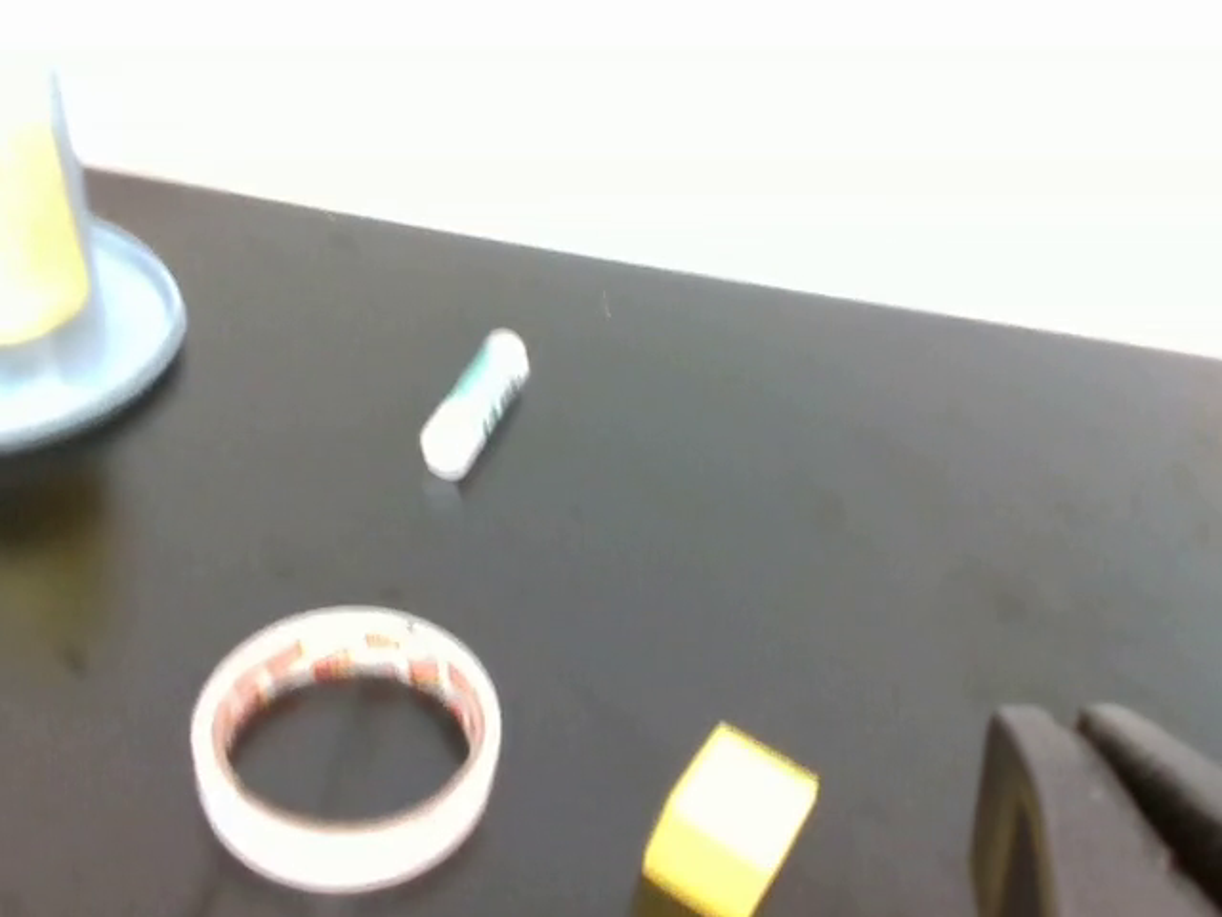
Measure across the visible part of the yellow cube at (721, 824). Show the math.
Actual span ≈ 3.8 cm
Edge pixels: (669, 795), (786, 860)
Span in pixels = √((786 - 669)² + (860 - 795)²) = 134 px
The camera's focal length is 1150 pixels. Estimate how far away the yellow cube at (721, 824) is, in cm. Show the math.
Distance = focal length × actual span / span in pixels = 1150 × 3.8 / 134 = 32.6 cm
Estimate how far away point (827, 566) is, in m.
0.49
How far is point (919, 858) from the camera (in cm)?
38.8
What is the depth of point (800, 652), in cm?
45.0
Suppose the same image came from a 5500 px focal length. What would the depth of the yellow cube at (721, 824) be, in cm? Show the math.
Distance = focal length × actual span / span in pixels = 5500 × 3.8 / 134 = 156.0 cm
